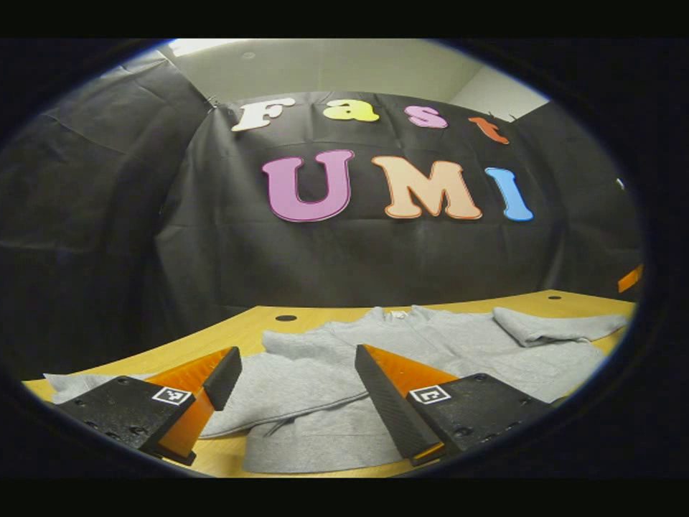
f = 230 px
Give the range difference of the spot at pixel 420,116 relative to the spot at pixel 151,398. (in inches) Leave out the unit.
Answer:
30.0
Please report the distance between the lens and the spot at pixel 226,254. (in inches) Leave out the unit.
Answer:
29.0
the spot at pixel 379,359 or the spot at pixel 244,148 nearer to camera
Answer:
spot at pixel 379,359
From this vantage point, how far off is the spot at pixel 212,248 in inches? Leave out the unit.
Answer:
28.7
